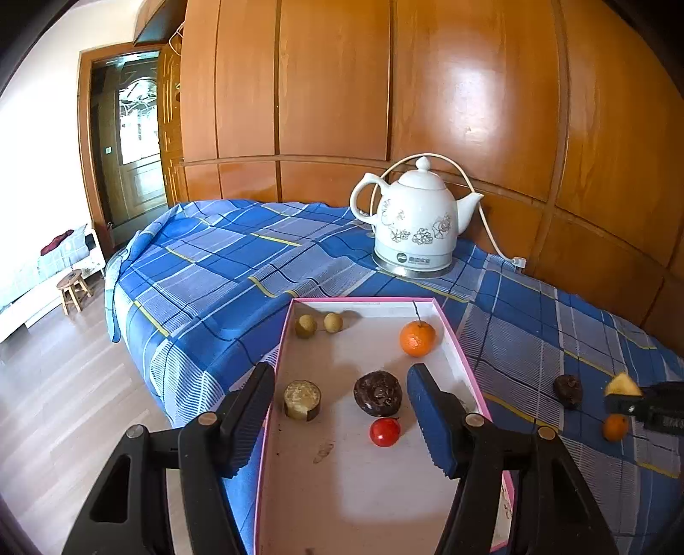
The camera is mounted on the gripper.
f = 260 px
Looking at this photo, what's the depth of the dark rind located at (313, 413)? No need to be exact. Write numbers in words.
Answer:
twenty-two centimetres
Camera-to-point at (195, 477) range? No need to be exact. Write numbers in words.
Answer:
five centimetres
Does the stemmed orange mandarin located at (417, 338) or the point at (396, 514) sit farther from the camera?
Answer:
the stemmed orange mandarin located at (417, 338)
Compared with the polished wooden panelled wall located at (470, 107), is the small red tomato-like fruit located at (385, 432) closer to the camera?
Answer:
yes
From the camera's point of view, is the point at (535, 149) or the point at (295, 419) farther away?
Answer:
the point at (535, 149)
